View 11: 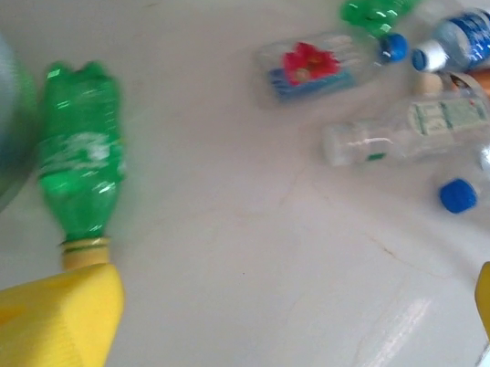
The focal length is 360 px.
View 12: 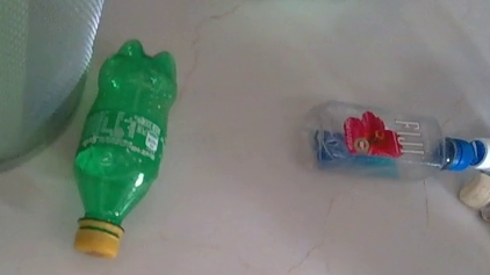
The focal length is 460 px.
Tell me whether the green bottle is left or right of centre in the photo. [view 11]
left
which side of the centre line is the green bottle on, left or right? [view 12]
left
